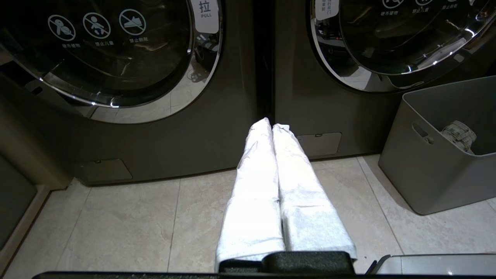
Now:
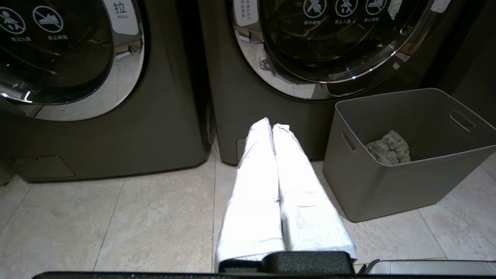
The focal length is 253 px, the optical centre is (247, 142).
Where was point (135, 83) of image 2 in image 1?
[207, 83]
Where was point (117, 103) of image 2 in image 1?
[187, 104]
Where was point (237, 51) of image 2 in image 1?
[309, 46]
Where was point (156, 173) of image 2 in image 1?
[210, 172]
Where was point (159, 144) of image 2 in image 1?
[218, 143]
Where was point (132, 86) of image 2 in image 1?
[203, 86]
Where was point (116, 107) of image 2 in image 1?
[185, 108]
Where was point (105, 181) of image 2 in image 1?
[161, 182]
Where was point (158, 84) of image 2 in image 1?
[226, 83]
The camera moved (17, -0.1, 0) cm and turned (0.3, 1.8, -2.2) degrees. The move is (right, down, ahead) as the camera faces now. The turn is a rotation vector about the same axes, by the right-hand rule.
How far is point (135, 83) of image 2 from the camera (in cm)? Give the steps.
Same point in image 1: (207, 83)
Lens distortion: small
Corrected for the turn = (207, 83) rotated by (-0.3, -1.8, 2.2) degrees = (201, 82)
Parallax in x = 201 − 135 = 66 px
Pixels from centre = 201 − 247 = -46 px
Depth = (focal length × move right − pixels from centre × move ahead) ÷ parallax = (253 × 17 − (-46) × 0) ÷ 66 = (4301 − 0) ÷ 66 = 4301 ÷ 66 = 65.2 cm
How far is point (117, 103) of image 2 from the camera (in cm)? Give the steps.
Same point in image 1: (187, 104)
Lens distortion: small
Corrected for the turn = (187, 104) rotated by (-0.3, -1.8, 2.2) degrees = (180, 103)
Parallax in x = 180 − 117 = 63 px
Pixels from centre = 180 − 247 = -67 px
Depth = (focal length × move right − pixels from centre × move ahead) ÷ parallax = (253 × 17 − (-67) × 0) ÷ 63 = (4301 − 0) ÷ 63 = 4301 ÷ 63 = 68.3 cm
